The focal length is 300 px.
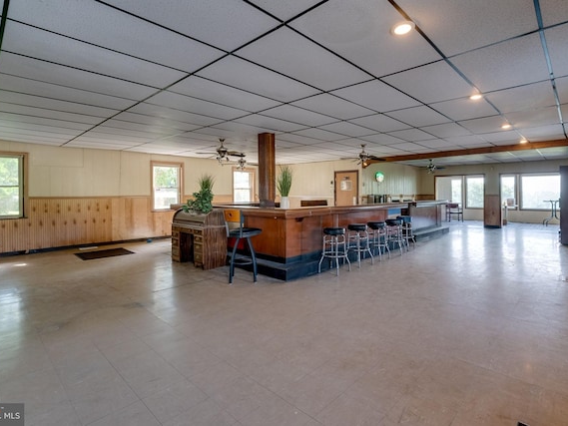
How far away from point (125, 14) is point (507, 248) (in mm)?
8805

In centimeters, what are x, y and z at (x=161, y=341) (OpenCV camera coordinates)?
(-113, 119, 276)

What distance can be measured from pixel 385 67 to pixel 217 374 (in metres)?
3.25

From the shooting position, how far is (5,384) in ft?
6.91

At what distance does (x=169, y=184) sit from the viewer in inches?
377

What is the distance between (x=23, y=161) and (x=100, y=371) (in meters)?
7.13

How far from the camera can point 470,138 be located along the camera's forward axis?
7379 millimetres

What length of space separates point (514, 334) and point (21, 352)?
4.46 metres

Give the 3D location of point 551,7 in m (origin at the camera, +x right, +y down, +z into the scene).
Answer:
(1.84, -1.42, 2.15)

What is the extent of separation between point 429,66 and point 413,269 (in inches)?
139

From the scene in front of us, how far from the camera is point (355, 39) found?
8.39ft

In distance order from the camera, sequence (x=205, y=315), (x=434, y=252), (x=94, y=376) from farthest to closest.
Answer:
(x=434, y=252) > (x=205, y=315) > (x=94, y=376)

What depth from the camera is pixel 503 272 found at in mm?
5264

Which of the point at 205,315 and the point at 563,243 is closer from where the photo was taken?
the point at 205,315

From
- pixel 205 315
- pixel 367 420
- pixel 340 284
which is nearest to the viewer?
pixel 367 420

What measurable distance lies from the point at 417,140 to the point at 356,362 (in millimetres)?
6453

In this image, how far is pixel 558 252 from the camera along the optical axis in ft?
23.1

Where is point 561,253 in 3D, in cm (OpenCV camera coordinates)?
(614, 91, 692)

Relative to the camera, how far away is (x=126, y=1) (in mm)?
1973

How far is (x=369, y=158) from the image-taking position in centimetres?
744

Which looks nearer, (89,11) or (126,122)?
(89,11)

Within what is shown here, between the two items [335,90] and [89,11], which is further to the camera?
[335,90]

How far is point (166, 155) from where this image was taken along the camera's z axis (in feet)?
30.7
